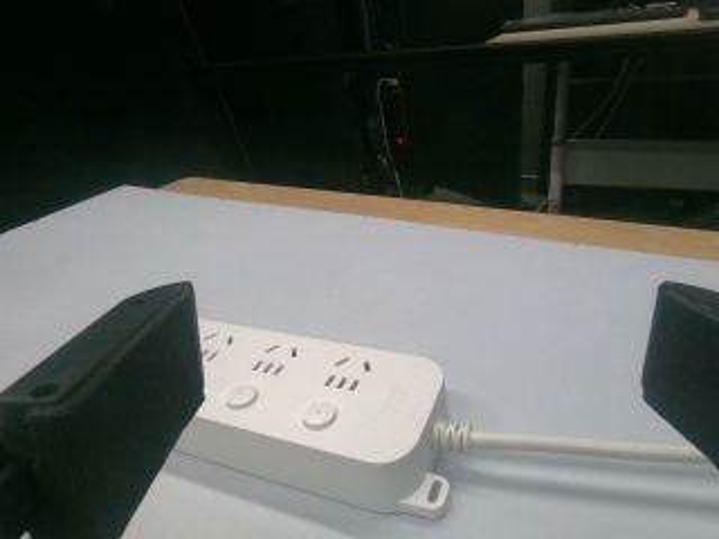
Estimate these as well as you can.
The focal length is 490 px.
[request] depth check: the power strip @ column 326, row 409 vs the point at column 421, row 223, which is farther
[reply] point at column 421, row 223
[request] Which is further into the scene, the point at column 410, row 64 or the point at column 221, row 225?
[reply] point at column 410, row 64
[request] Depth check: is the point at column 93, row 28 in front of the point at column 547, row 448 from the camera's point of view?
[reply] no
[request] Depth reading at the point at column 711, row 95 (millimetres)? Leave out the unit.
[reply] 1647
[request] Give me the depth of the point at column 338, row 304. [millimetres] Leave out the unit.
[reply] 356
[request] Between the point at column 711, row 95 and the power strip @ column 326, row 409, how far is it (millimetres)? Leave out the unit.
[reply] 1997
